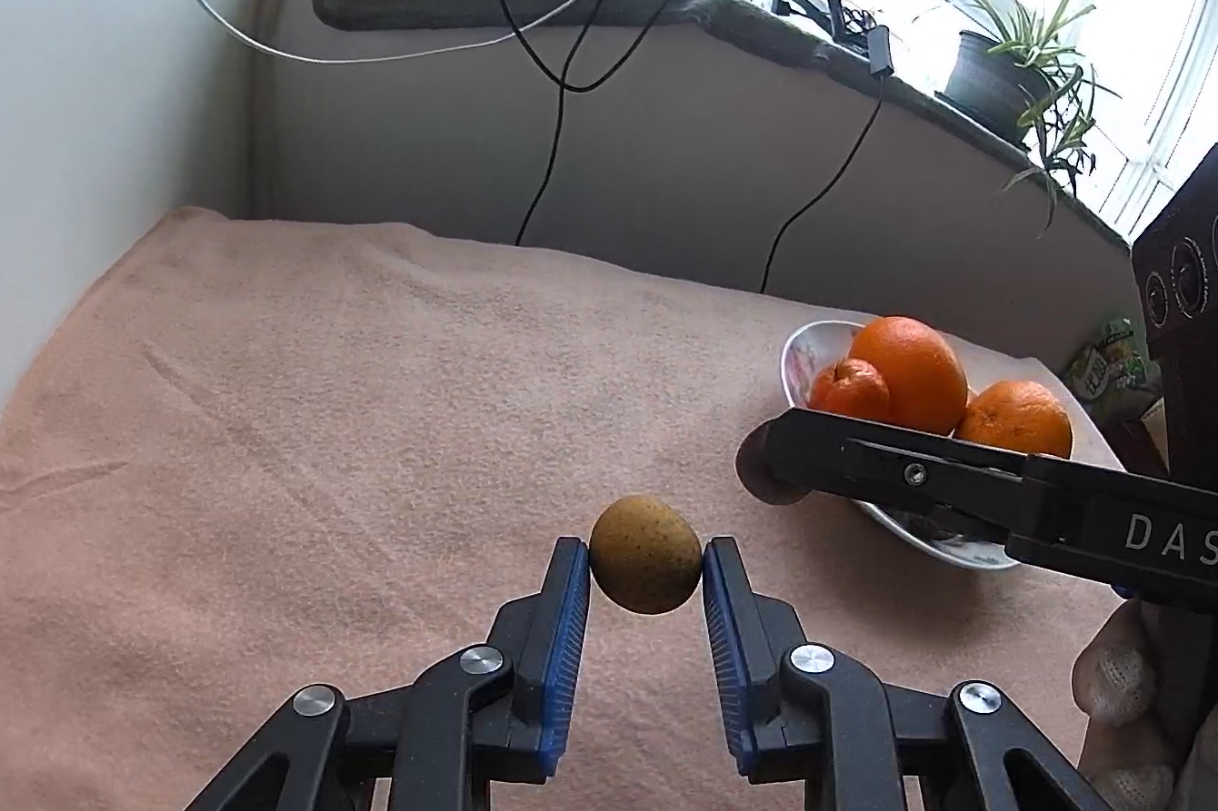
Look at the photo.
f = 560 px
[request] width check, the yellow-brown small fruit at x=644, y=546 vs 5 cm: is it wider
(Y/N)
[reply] N
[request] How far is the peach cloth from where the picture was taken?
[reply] 18.3 cm
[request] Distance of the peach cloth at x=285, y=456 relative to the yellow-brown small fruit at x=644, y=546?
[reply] 15.5 cm
